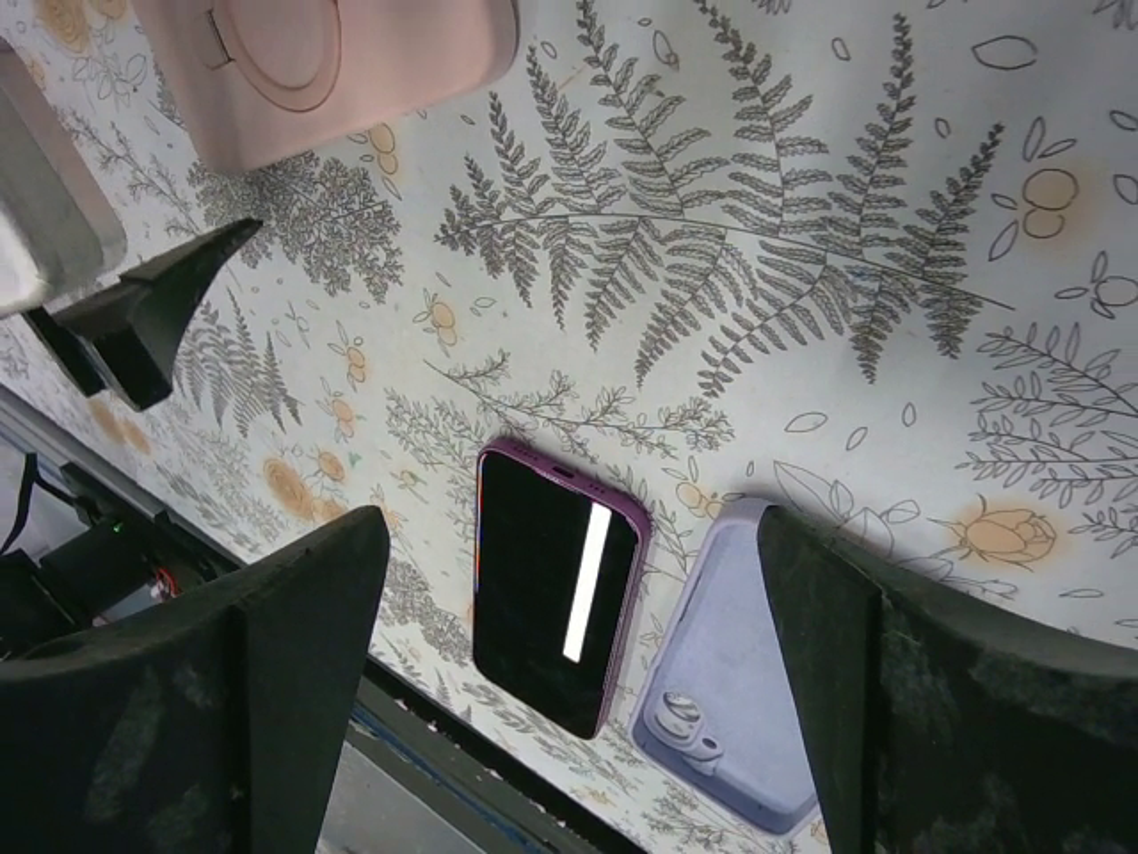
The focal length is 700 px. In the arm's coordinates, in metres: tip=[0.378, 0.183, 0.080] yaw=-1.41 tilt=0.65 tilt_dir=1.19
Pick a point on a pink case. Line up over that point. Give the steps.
Pink case: at (594, 490)
Spot straight below the gripper: (706, 392)
Error right in the picture ≈ -0.036 m
Error up in the picture ≈ -0.047 m
Picture right, in the arm's axes = (cos(yaw), sin(yaw)) = (cos(-1.41), sin(-1.41)) = (0.160, -0.987)
Picture up, in the arm's axes = (-sin(yaw), cos(yaw)) = (0.987, 0.160)
Move = error right · picture right + error up · picture up = -0.036 · (0.160, -0.987) + (-0.047) · (0.987, 0.160) = (-0.052, 0.028) m
New position = tip + move = (0.378, 0.183) + (-0.052, 0.028) = (0.326, 0.211) m
Distance to move = √((-0.052)² + 0.028²) = 0.059 m
Lined up before moving (within 0.02 m)? 0.059 ≥ 0.02, so no
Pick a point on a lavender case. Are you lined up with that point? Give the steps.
Lavender case: at (713, 719)
Spot straight below the gripper: (706, 392)
Error right in the picture ≈ 0.016 m
Error up in the picture ≈ -0.140 m
Picture right, in the arm's axes = (cos(yaw), sin(yaw)) = (cos(-1.41), sin(-1.41)) = (0.160, -0.987)
Picture up, in the arm's axes = (-sin(yaw), cos(yaw)) = (0.987, 0.160)
Move = error right · picture right + error up · picture up = 0.016 · (0.160, -0.987) + (-0.140) · (0.987, 0.160) = (-0.136, -0.038) m
New position = tip + move = (0.378, 0.183) + (-0.136, -0.038) = (0.242, 0.145) m
Distance to move = √((-0.136)² + (-0.038)²) = 0.141 m
Lined up (within 0.02 m)? 0.141 ≥ 0.02, so no
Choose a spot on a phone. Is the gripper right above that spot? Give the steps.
Phone: at (562, 541)
Spot straight below the gripper: (706, 392)
Error right in the picture ≈ -0.049 m
Error up in the picture ≈ -0.074 m
Picture right, in the arm's axes = (cos(yaw), sin(yaw)) = (cos(-1.41), sin(-1.41)) = (0.160, -0.987)
Picture up, in the arm's axes = (-sin(yaw), cos(yaw)) = (0.987, 0.160)
Move = error right · picture right + error up · picture up = -0.049 · (0.160, -0.987) + (-0.074) · (0.987, 0.160) = (-0.081, 0.037) m
New position = tip + move = (0.378, 0.183) + (-0.081, 0.037) = (0.297, 0.220) m
Distance to move = √((-0.081)² + 0.037²) = 0.089 m
Lined up (within 0.02 m)? 0.089 ≥ 0.02, so no
